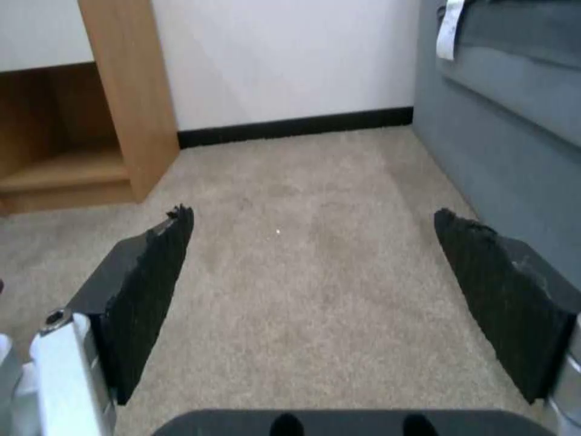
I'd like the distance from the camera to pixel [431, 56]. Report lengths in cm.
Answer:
It's roughly 79.0 cm from the lens.
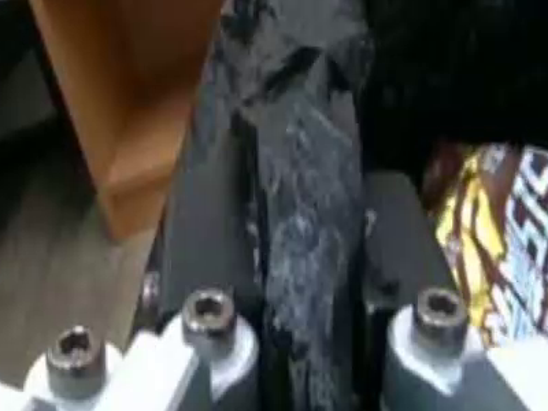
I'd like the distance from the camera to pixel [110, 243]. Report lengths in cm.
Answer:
It's roughly 89.2 cm from the lens.
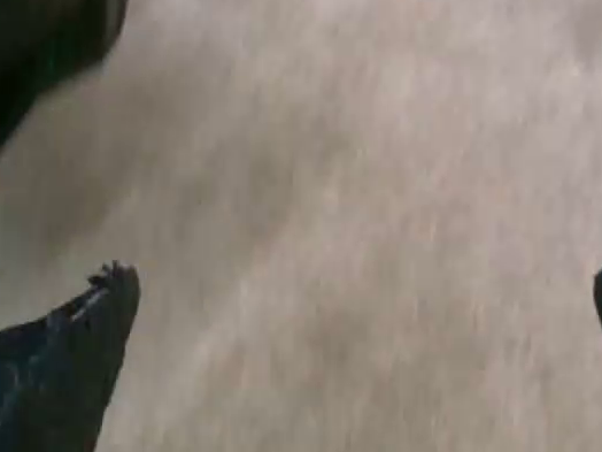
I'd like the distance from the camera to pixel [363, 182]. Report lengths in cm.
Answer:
It's roughly 44.7 cm from the lens.
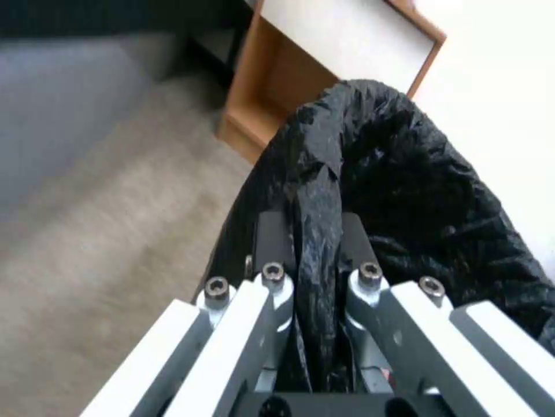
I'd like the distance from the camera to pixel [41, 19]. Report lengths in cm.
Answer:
It's roughly 32.4 cm from the lens.
